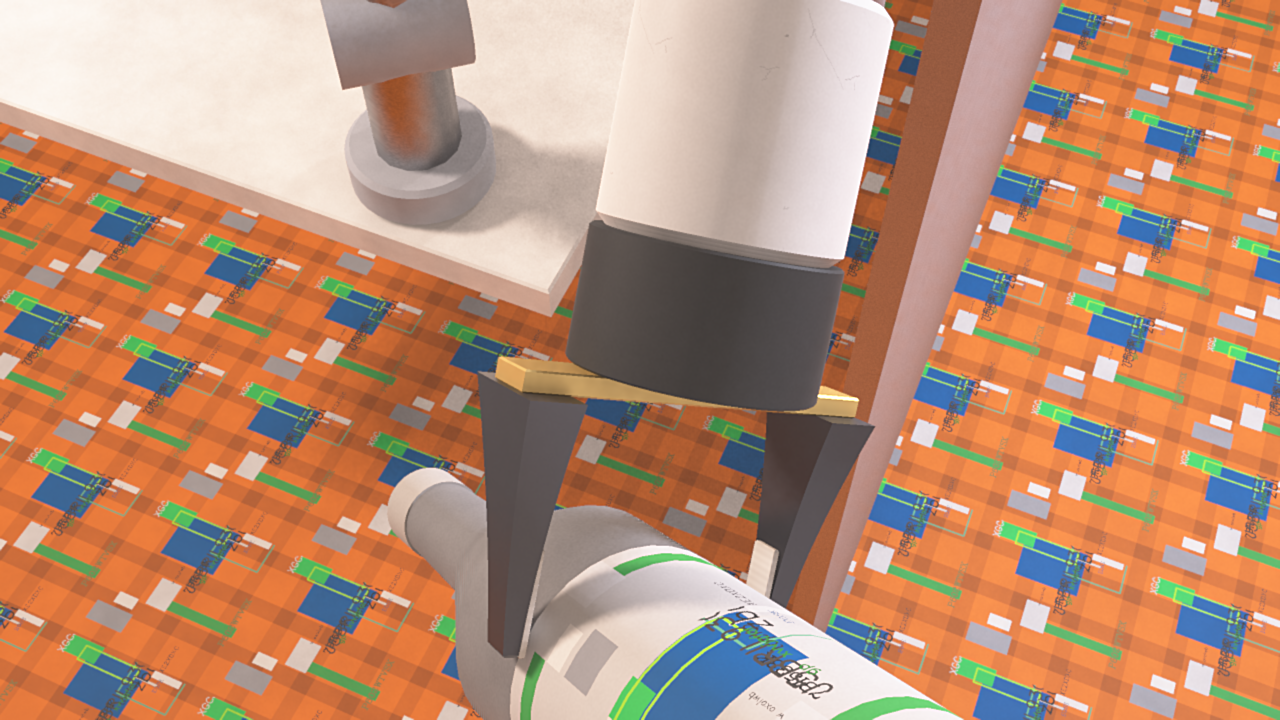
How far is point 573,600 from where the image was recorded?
0.357 meters

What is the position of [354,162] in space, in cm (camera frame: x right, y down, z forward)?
(-19.5, -13.5, 92.8)

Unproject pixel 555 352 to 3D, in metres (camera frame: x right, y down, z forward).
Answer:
(-0.107, -0.010, 1.721)

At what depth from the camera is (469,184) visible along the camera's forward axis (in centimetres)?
92.7

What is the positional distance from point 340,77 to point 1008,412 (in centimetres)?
108.4

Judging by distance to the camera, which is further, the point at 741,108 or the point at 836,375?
the point at 836,375

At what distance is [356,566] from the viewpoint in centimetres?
155.2

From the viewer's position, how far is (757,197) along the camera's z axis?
0.329 metres

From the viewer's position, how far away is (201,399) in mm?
1679

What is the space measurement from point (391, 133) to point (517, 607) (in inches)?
23.67

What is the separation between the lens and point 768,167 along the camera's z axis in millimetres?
328

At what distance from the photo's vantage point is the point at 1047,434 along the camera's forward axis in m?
1.654

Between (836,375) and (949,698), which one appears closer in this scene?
(949,698)

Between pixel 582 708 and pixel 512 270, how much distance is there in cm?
61.0

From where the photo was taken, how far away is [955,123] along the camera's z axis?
0.681m

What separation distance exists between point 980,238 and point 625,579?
1559 mm

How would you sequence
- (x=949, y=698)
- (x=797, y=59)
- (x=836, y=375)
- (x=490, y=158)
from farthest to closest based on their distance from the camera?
1. (x=836, y=375)
2. (x=949, y=698)
3. (x=490, y=158)
4. (x=797, y=59)

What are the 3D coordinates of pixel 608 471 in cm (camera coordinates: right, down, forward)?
(-3.8, 13.3, 162.3)

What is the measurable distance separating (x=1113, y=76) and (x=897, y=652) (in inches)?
38.94

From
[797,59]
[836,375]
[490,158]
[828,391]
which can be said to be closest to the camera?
[797,59]

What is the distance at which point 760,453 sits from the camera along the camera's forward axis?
1.638 meters

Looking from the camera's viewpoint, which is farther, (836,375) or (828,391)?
(836,375)

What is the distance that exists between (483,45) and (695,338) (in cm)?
76.0
